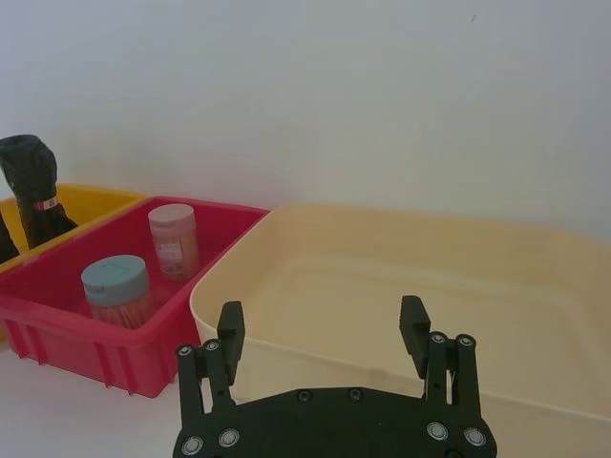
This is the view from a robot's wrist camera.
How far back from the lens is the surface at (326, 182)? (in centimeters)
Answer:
46.2 cm
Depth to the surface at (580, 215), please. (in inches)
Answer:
15.0 in
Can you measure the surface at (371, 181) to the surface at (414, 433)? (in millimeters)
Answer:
362 mm
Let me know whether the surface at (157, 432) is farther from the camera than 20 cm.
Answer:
yes
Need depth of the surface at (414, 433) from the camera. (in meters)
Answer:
0.101 m
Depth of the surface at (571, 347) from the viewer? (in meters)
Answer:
0.329 m
